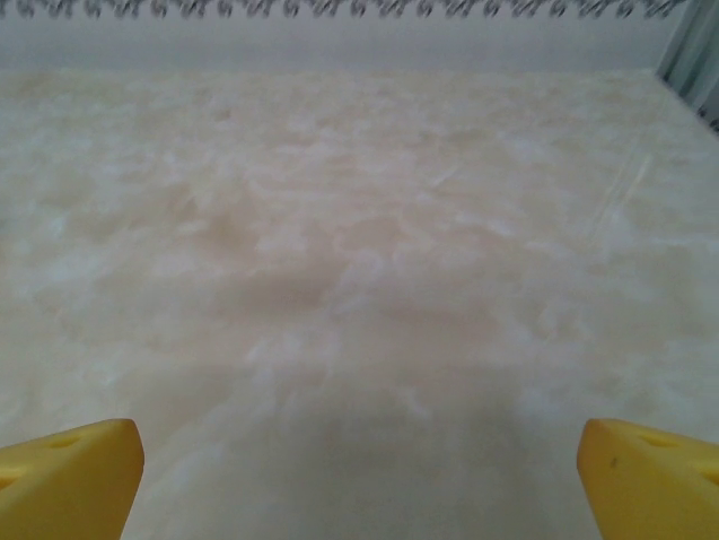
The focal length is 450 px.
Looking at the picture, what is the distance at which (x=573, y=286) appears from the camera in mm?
224

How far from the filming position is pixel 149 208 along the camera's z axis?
10.53 inches

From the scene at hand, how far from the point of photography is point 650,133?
0.33 metres

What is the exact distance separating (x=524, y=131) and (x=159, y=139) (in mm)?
267

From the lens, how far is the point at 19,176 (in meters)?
0.29

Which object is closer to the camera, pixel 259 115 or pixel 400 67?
pixel 259 115

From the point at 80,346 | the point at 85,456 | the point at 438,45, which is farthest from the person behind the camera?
the point at 438,45

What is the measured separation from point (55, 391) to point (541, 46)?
1.514 ft

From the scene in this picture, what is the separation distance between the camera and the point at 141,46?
0.42m

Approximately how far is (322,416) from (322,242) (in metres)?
0.10

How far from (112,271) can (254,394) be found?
111 mm

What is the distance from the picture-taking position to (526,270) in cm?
23.2

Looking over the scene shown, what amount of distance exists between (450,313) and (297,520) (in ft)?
0.36

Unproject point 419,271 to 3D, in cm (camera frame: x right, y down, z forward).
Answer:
(3.1, 0.1, 23.1)

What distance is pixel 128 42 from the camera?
415 mm

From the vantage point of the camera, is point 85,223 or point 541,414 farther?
point 85,223

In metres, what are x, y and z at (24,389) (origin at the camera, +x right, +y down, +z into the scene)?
(-0.142, 0.050, 0.185)

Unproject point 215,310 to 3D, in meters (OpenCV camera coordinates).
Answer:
(-0.070, 0.019, 0.214)

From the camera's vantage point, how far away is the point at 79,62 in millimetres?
422

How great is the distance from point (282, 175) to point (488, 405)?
190 mm

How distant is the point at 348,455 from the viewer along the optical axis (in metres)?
0.17

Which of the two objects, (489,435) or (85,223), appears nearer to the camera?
(489,435)

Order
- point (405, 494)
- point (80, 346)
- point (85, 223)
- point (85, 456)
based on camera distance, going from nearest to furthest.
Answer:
point (85, 456)
point (405, 494)
point (80, 346)
point (85, 223)
